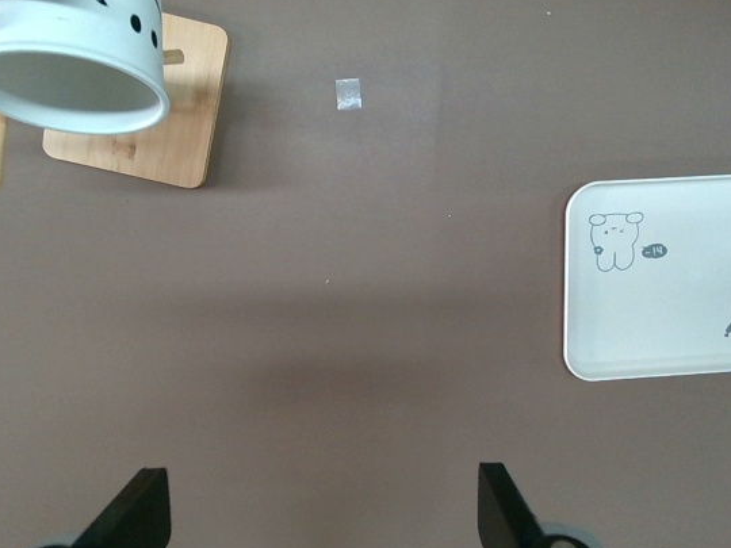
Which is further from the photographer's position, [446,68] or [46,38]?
[446,68]

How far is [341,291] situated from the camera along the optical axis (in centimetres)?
56.0

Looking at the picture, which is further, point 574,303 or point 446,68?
point 574,303

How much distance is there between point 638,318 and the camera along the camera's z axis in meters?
0.579

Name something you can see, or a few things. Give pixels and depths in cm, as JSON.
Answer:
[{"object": "small scrap", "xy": [349, 96], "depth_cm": 53.1}, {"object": "cup", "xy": [73, 43], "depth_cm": 23.5}]

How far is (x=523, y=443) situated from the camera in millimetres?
594

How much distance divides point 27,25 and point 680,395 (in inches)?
26.54

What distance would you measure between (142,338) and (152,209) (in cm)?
14.0

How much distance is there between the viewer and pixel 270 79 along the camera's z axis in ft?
1.722

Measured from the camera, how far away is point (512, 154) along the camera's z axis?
1.794 ft

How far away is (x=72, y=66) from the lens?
0.939 feet

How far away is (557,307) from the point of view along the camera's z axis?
0.573 metres

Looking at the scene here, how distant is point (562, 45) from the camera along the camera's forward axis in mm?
533

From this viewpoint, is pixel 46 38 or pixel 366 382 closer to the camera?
pixel 46 38

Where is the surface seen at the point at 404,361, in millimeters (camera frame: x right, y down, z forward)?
(42, 96, 574)

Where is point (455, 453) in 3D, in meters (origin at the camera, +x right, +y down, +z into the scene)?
(0.102, 0.204, 0.593)

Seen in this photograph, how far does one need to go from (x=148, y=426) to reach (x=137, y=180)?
0.879ft

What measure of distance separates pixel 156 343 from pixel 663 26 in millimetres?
621
